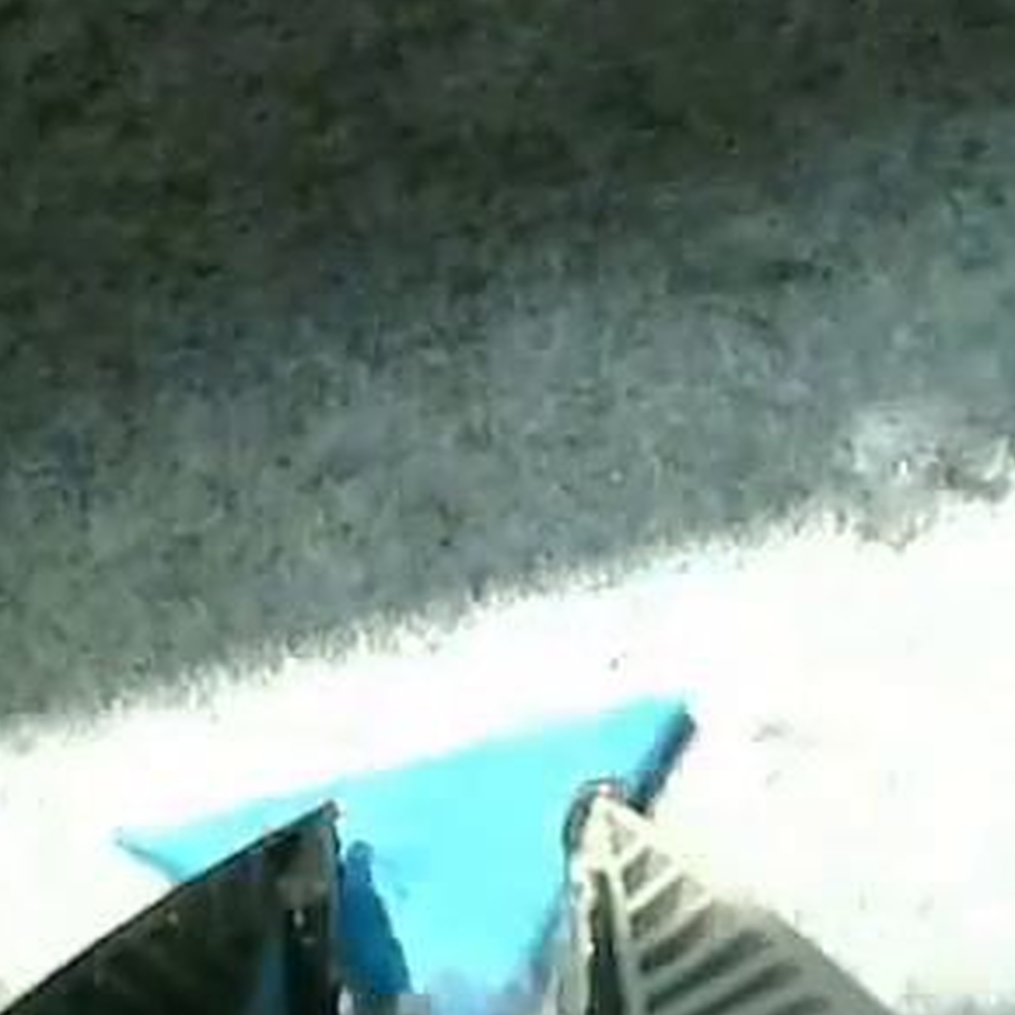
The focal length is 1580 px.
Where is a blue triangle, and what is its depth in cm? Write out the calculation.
Pixel: (449, 890)
Edges: (401, 767), (465, 1014)
Apparent span = sqrt((465 - 401)**2 + (1014 - 767)**2) = 255 px
Physical span ~ 2.1 cm
Depth = focal length * physical span / apparent span = 1580 * 2.1 / 255 = 13.0 cm
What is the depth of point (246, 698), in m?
0.139
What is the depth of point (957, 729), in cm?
13.0
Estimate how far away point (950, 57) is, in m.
0.144
